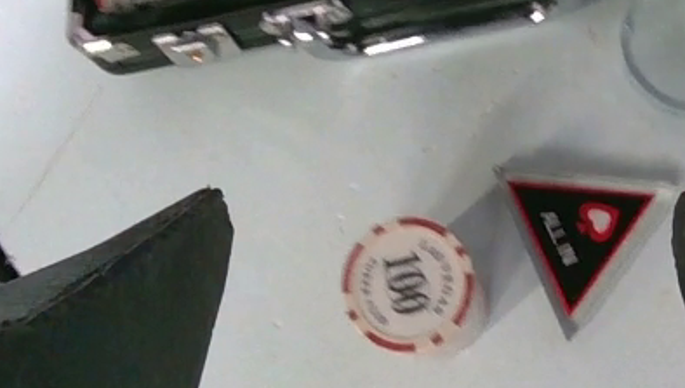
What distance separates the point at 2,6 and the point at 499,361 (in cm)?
28.6

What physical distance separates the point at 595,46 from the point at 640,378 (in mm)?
132

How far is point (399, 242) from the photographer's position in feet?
0.759

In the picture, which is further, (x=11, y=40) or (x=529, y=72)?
(x=11, y=40)

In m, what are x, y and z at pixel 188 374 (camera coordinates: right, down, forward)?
(-0.025, 0.030, 0.136)

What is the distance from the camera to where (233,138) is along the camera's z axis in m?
0.330

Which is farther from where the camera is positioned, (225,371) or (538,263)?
(225,371)

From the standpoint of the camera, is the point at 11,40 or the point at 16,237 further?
the point at 11,40

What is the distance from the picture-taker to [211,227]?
0.478 feet

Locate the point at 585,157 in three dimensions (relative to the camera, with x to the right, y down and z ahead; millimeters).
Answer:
(97, -14, 288)

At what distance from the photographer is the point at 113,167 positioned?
1.119 ft

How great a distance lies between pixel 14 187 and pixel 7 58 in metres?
0.064

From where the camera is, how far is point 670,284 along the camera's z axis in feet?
0.883

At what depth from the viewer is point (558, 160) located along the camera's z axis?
11.43 inches

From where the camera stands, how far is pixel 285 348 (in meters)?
0.303

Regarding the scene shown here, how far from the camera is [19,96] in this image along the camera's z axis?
362mm

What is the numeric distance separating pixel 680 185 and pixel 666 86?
4.0cm
